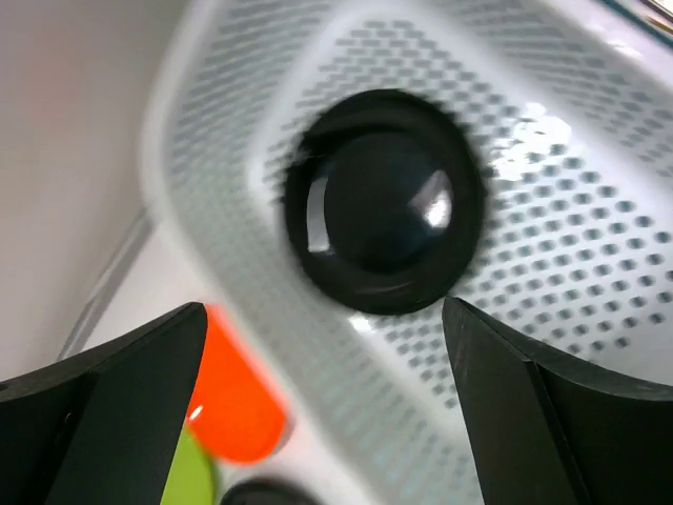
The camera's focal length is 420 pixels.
How far back from the lens is the surface at 262,128 in cm? 33.5
Camera distance of the surface at 118,23 in cm? 29.4
How far is the surface at 19,326 from where the picture was taken in cm? 48.7
